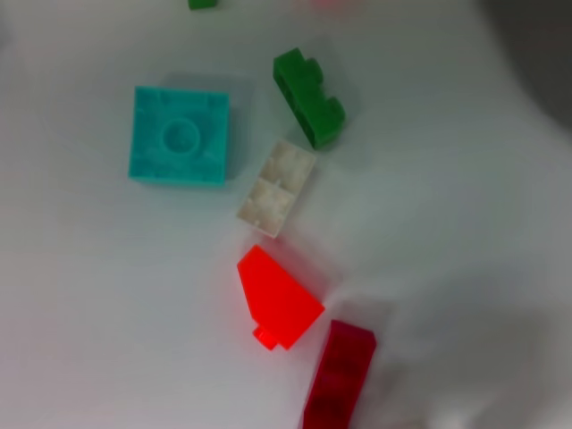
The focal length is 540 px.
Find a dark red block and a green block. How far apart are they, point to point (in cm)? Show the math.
Dark red block: at (340, 376), depth: about 18.0 cm
Green block: at (308, 85), depth: about 18.6 cm
Gap across the image: about 9.9 cm
Depth gap = 18.6 - 18.0 = 0.6 cm
Straight-line distance = sqrt(gap across the image^2 + depth gap^2) = sqrt(9.9^2 + 0.6^2) = 9.9 cm
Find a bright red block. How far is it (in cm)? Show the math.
Location: (279, 299)
Edge pixels: (239, 275), (303, 333)
Apparent size = sqrt((303 - 239)^2 + (333 - 275)^2) = 86 px
Physical size: about 2.9 cm
Distance from the camera = focal length * physical size / apparent size = 540 * 2.9 / 86 = 18.2 cm
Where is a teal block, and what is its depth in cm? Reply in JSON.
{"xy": [180, 134], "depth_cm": 18.6}
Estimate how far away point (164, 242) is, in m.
0.19
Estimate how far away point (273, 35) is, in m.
0.20
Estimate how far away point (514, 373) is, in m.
0.19
